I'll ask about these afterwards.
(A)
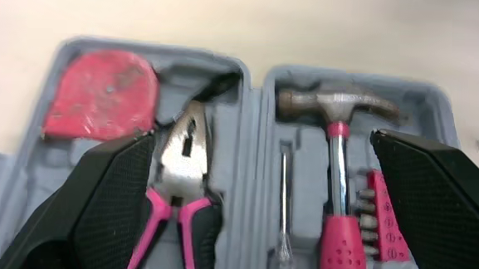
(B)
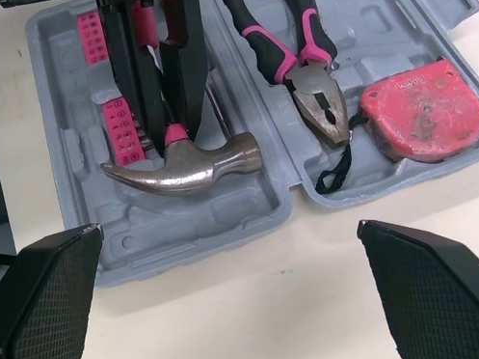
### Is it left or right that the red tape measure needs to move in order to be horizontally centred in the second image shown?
left

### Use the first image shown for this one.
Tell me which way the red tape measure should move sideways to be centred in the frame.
right

